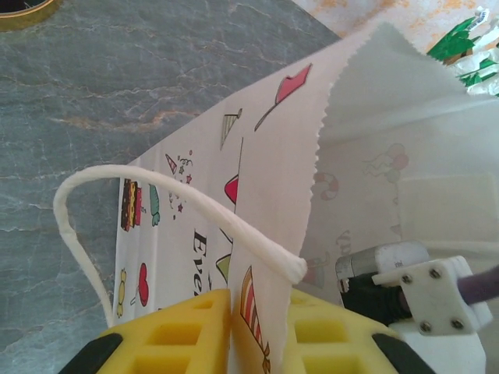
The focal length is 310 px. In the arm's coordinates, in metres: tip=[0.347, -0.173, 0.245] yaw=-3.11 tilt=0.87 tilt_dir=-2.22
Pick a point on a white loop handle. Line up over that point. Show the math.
White loop handle: pixel (288, 265)
Where the gripper would land: (179, 284)
Error right in the picture ≈ -0.014 m (measured parallel to the ground, though from here the point appears right of the landing spot)
Error up in the picture ≈ 0.013 m
Picture right, in the arm's axes = (cos(yaw), sin(yaw)) = (cos(-3.11), sin(-3.11)) = (-1.000, -0.032)
Picture up, in the arm's axes = (-sin(yaw), cos(yaw)) = (0.032, -1.000)
Move = error right × picture right + error up × picture up = -0.014 × (-1.000, -0.032) + 0.013 × (0.032, -1.000) = (0.014, -0.013) m
New position = tip + move = (0.347, -0.173) + (0.014, -0.013) = (0.361, -0.186) m
Length of the move = √(0.014² + (-0.013)²) = 0.019 m
Lined up before moving (within 0.02 m)? 0.019 < 0.02, so yes
